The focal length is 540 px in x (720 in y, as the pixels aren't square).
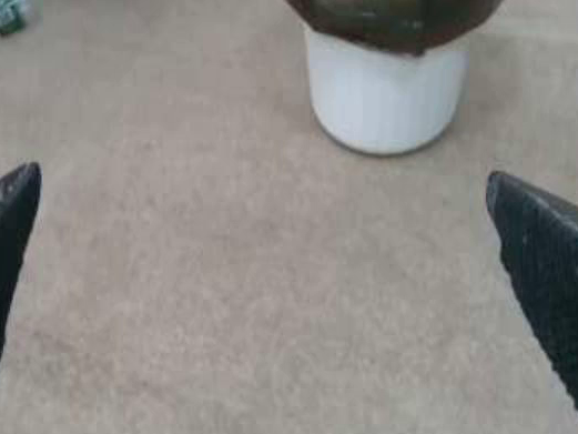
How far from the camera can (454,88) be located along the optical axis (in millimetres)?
713

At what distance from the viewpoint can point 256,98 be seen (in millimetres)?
821

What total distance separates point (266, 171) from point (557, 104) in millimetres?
390

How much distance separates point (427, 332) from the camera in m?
0.576

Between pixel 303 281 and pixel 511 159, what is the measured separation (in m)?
0.294

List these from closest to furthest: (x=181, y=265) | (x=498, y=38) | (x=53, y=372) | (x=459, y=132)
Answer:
1. (x=53, y=372)
2. (x=181, y=265)
3. (x=459, y=132)
4. (x=498, y=38)

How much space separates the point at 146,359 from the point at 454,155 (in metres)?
0.429

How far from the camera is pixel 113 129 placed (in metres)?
0.797

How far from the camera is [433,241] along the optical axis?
643 mm

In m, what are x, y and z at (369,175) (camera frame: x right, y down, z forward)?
(0.100, -0.040, 0.710)

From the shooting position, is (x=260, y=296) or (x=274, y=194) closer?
(x=260, y=296)

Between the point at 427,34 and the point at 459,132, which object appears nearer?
the point at 427,34

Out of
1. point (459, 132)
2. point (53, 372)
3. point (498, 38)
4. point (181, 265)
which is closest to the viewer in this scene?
point (53, 372)

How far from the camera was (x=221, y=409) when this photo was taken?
53.0cm

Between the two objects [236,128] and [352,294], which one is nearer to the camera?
[352,294]

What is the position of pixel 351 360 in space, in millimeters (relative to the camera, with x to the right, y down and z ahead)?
(60, 107, 559)

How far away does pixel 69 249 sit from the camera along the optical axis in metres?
0.658

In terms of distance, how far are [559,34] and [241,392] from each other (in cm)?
64.7

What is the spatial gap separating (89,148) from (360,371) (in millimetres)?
469

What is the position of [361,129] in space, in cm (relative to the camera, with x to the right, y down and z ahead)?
(8.9, -8.4, 70.7)

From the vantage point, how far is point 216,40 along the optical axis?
927mm

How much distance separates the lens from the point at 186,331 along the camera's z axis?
1.909 feet

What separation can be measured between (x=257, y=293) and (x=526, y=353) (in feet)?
0.870
